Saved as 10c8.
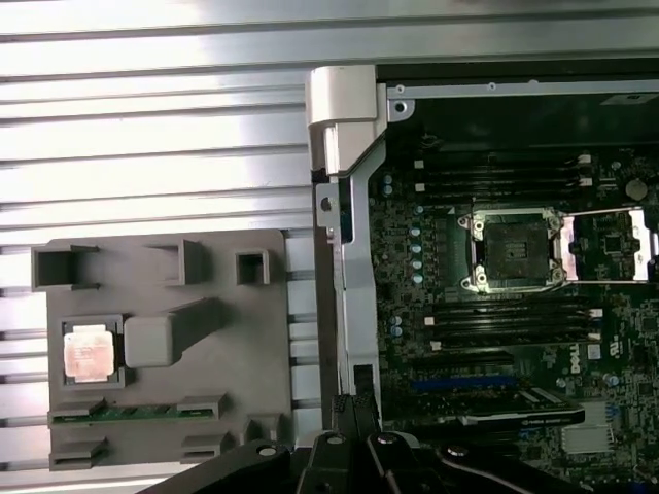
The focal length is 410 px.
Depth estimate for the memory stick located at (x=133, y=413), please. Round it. approximately 35 cm
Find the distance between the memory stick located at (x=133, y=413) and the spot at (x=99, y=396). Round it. approximately 4 cm
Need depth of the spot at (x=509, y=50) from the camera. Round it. approximately 39 cm
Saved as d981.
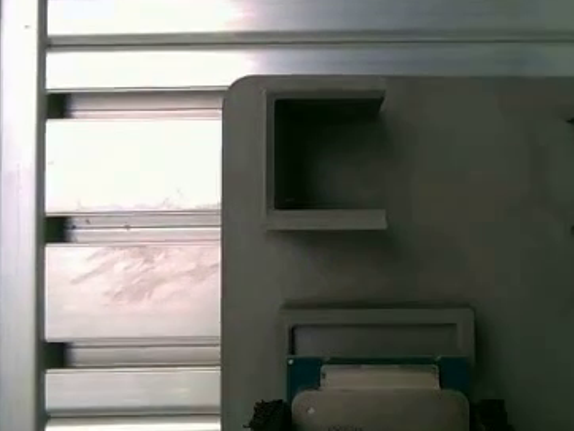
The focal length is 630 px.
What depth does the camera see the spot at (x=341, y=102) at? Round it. approximately 16 cm
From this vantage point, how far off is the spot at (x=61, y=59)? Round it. approximately 21 cm
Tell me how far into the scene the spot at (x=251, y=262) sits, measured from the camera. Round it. approximately 20 cm
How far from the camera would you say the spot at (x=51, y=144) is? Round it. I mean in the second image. approximately 21 cm
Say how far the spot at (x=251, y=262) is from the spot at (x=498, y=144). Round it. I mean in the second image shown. approximately 9 cm
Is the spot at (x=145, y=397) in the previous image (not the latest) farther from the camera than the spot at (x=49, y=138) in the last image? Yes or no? yes
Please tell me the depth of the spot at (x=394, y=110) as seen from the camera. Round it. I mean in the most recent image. approximately 19 cm
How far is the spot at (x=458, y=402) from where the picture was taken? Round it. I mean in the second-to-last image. approximately 32 cm
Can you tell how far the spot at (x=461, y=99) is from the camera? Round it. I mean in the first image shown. approximately 22 cm
